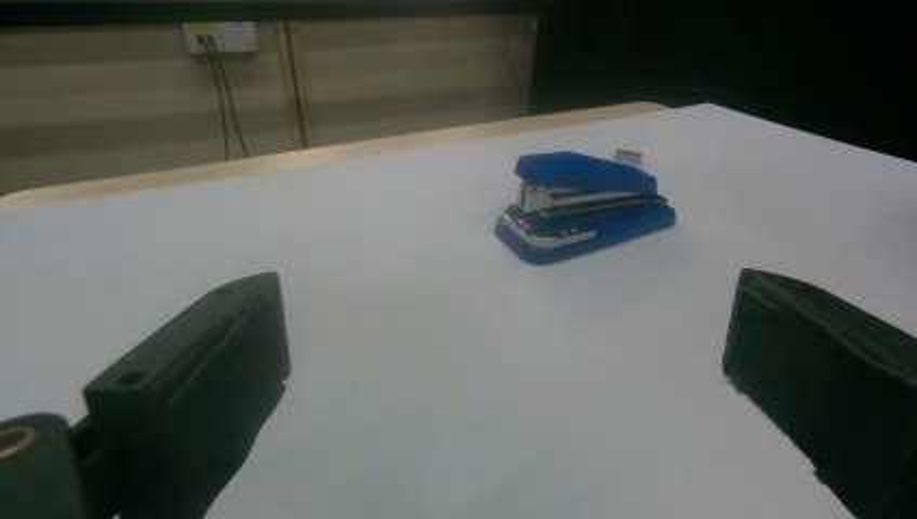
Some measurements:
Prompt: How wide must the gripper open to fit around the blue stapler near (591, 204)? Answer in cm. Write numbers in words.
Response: six centimetres

